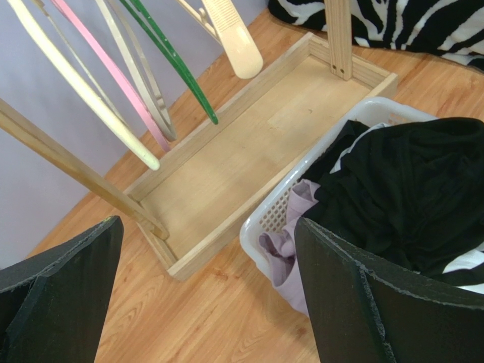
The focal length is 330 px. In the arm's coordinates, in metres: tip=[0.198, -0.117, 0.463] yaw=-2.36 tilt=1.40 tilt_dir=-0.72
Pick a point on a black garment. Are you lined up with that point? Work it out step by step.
Black garment: at (417, 189)
Where the gripper would land if it went straight down: (313, 329)
Offset right in the image ≈ 0.163 m
Offset up in the image ≈ 0.141 m
Image right, in the arm's axes = (cos(yaw), sin(yaw)) = (cos(-2.36), sin(-2.36)) = (-0.710, -0.704)
Image up, in the arm's axes = (-sin(yaw), cos(yaw)) = (0.704, -0.710)
Move = offset right × image right + offset up × image up = 0.163 × (-0.710, -0.704) + 0.141 × (0.704, -0.710) = (-0.016, -0.215) m
Goal = tip + move = (0.198, -0.117) + (-0.016, -0.215) = (0.182, -0.332) m
Distance to move = √((-0.016)² + (-0.215)²) = 0.216 m
Lined up (within 0.02 m)? 0.216 ≥ 0.02, so no
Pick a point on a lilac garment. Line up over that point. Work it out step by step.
Lilac garment: at (276, 242)
Where the gripper would land if it went straight down: (313, 329)
Offset right in the image ≈ -0.031 m
Offset up in the image ≈ 0.118 m
Image right, in the arm's axes = (cos(yaw), sin(yaw)) = (cos(-2.36), sin(-2.36)) = (-0.710, -0.704)
Image up, in the arm's axes = (-sin(yaw), cos(yaw)) = (0.704, -0.710)
Move = offset right × image right + offset up × image up = -0.031 × (-0.710, -0.704) + 0.118 × (0.704, -0.710) = (0.105, -0.062) m
Goal = tip + move = (0.198, -0.117) + (0.105, -0.062) = (0.303, -0.179) m
Distance to move = √(0.105² + (-0.062)²) = 0.122 m
Lined up before the move (within 0.02 m)? 0.122 ≥ 0.02, so no
